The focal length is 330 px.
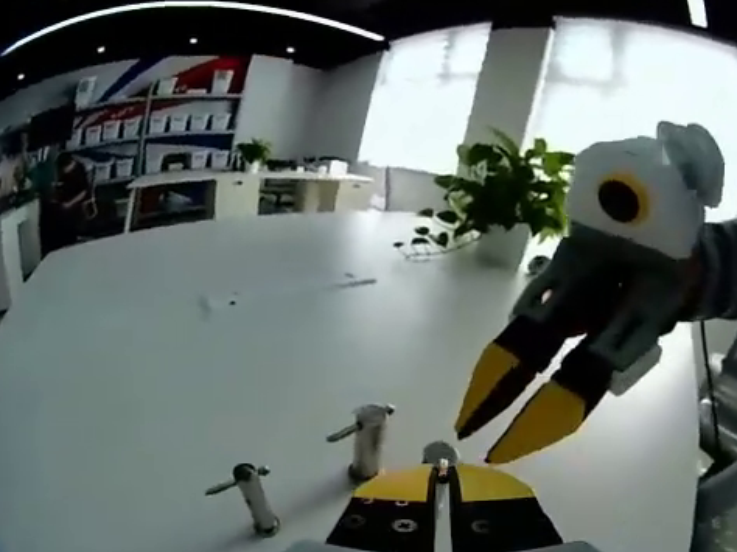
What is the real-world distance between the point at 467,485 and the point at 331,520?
14.4 centimetres

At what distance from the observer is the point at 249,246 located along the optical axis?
2.333ft

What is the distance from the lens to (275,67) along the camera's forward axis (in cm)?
462.4

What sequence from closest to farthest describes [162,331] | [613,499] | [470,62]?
[613,499], [162,331], [470,62]

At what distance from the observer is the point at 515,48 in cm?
225.6

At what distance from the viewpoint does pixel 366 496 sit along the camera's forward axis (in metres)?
0.08

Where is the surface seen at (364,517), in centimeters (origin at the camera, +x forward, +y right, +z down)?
(6.8, -0.4, 6.0)

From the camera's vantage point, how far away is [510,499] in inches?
2.67

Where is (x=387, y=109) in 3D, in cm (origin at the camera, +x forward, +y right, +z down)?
(401.1, 15.9, -223.1)

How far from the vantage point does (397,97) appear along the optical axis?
3.87m

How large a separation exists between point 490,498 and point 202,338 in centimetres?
37.1

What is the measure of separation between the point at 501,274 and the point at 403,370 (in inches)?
19.82

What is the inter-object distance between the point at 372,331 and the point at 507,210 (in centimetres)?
50.1

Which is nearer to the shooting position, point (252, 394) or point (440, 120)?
point (252, 394)

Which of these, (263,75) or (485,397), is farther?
(263,75)

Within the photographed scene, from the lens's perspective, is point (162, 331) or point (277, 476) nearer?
point (277, 476)

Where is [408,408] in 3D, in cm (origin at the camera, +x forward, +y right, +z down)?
(28.6, 3.4, 12.2)

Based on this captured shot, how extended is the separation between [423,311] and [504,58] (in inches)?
117.53

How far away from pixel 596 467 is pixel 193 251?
0.78 m

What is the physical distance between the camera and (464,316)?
49.2 centimetres

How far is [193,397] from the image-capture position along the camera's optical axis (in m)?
0.26

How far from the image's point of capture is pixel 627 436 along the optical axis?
0.24 meters

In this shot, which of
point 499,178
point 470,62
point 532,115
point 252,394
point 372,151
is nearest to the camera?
point 252,394
